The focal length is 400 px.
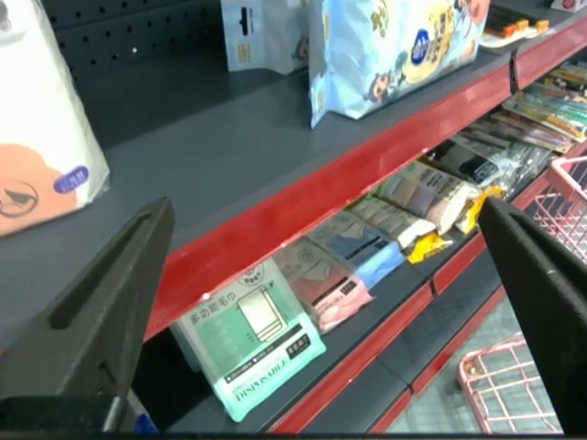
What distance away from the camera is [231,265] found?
28.2 centimetres

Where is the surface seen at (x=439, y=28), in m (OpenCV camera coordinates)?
(0.136, -0.178, 0.368)

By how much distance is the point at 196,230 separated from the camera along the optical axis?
0.27 metres

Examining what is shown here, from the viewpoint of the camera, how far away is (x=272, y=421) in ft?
1.87

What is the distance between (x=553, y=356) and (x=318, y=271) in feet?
2.08

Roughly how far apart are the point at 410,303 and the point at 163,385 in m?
0.45

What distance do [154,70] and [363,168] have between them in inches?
11.26

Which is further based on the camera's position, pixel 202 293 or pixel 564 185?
pixel 564 185

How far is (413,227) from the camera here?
0.79 m

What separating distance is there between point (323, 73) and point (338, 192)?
10.5 cm

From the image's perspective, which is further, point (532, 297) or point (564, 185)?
point (564, 185)

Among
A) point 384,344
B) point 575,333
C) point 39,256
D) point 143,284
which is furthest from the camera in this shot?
point 384,344

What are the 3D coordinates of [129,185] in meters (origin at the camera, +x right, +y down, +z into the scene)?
(-0.126, -0.026, 0.306)

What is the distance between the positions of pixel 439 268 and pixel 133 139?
2.038 feet

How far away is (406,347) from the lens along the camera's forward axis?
1067 millimetres

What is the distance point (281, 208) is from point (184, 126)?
0.14 m

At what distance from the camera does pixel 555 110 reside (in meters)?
1.14

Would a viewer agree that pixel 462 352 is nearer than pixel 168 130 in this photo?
No

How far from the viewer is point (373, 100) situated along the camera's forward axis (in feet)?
1.17

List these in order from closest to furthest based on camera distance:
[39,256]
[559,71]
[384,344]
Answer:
[39,256] → [384,344] → [559,71]

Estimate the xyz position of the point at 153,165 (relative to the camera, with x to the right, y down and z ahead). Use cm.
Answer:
(-11.4, -4.4, 32.4)

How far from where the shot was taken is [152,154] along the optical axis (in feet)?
1.10

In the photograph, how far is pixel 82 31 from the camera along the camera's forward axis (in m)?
0.44
